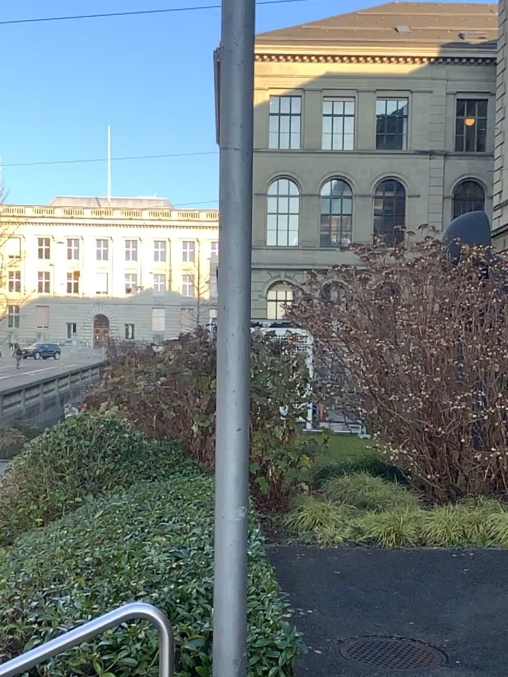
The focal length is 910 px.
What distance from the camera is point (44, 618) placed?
13.0 feet

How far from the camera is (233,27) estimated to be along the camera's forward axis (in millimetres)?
2969

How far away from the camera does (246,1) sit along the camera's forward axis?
117 inches

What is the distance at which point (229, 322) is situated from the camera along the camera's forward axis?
300 centimetres

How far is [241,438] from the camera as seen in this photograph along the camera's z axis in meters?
3.00

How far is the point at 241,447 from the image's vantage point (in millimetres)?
2997

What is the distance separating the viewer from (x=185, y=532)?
4.94 metres

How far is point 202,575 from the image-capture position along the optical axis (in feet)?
14.1

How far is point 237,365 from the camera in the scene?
2.97 metres
